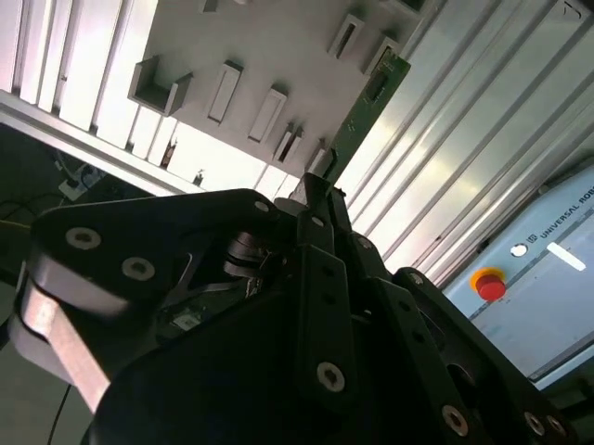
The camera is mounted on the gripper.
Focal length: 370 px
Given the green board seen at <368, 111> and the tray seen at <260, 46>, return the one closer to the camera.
the green board
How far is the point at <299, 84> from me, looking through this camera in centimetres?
34.2cm
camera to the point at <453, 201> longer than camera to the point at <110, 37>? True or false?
true
